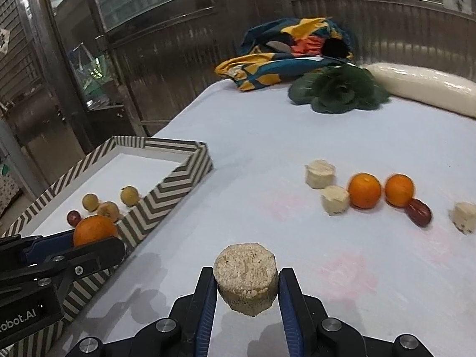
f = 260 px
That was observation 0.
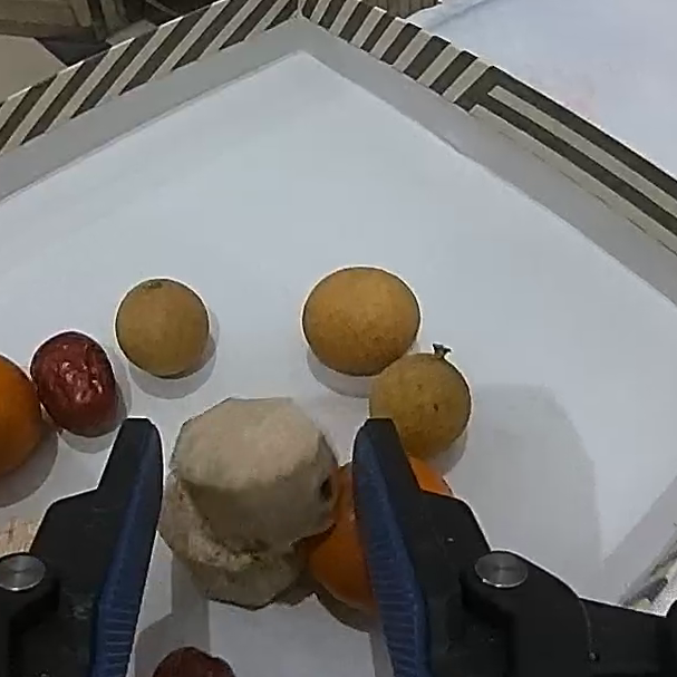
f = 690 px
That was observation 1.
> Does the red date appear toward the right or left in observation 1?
left
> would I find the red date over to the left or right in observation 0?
right
